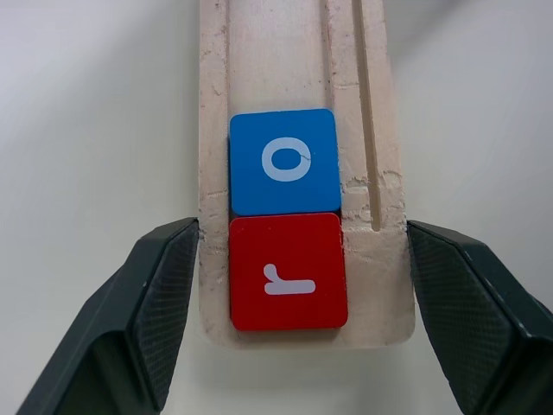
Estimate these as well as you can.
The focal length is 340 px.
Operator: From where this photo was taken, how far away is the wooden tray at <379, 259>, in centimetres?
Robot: approximately 9.8 cm
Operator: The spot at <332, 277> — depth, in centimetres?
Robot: approximately 9.3 cm
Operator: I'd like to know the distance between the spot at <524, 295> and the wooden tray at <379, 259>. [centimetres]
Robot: approximately 4.0 cm
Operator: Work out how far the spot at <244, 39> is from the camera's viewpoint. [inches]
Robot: approximately 4.6 in
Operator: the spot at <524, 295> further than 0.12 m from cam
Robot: no
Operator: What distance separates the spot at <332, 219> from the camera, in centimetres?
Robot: approximately 9.6 cm
